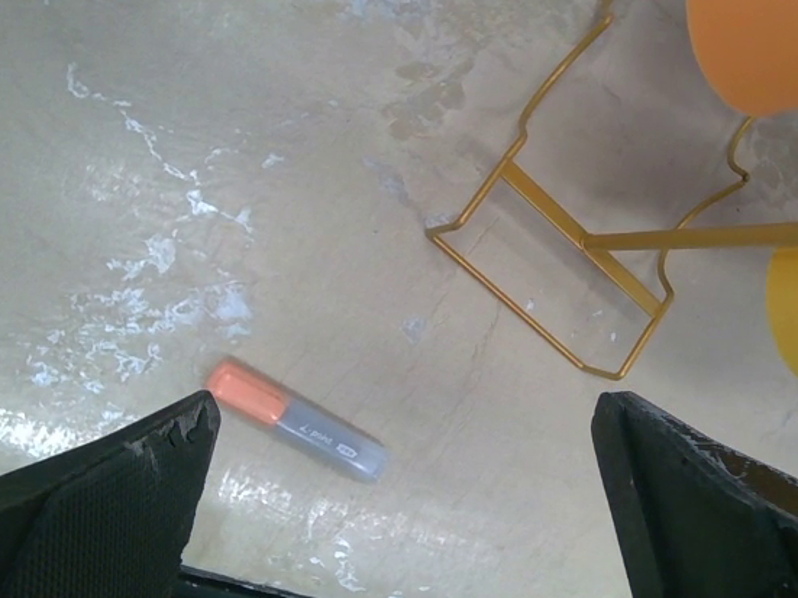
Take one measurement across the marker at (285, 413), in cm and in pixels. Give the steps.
Actual span: about 11.9 cm
Edges: (211, 373), (384, 467)
Span in the image = sqrt((384 - 211)^2 + (467 - 373)^2) = 197 px
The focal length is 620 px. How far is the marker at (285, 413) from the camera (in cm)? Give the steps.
Depth = focal length * actual span / span in the image = 620 * 11.9 / 197 = 37.5 cm
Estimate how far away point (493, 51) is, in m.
0.411
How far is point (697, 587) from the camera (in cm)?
10.1
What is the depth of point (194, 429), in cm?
13.2
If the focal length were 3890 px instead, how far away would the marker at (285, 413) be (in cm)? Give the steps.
Depth = focal length * actual span / span in the image = 3890 * 11.9 / 197 = 235.0 cm
